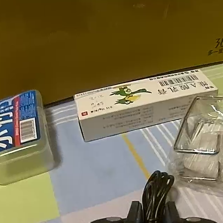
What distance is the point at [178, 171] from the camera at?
Depth: 0.177 metres.
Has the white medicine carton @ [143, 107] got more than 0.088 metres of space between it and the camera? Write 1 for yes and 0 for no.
1
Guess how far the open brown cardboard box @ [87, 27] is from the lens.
0.228 metres from the camera.
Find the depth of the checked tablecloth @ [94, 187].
The checked tablecloth @ [94, 187] sits about 0.186 metres away.
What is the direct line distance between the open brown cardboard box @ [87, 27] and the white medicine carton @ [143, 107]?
Somewhere around 0.089 metres.
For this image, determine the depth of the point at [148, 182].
I'd estimate 0.159 metres.
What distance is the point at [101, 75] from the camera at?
0.267 metres from the camera.
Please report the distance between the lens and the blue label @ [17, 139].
It's about 0.193 metres away.
